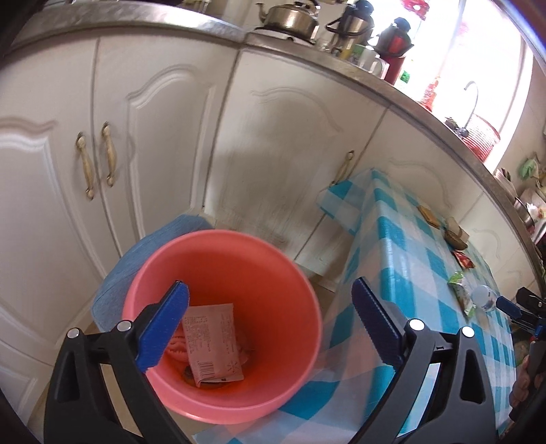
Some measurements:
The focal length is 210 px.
What distance separates the flat wrapper at 211,341 from the camera (millimetres)? Just the number.
290
How far is it from the red trash bucket at 273,259 over to the spot at pixel 305,280 (millimetres)? Just the number.
52
Distance of the spot at pixel 195,361 from the lens (millimetres)? Just the number.
263
Locate a blue cloth with one point.
150,245
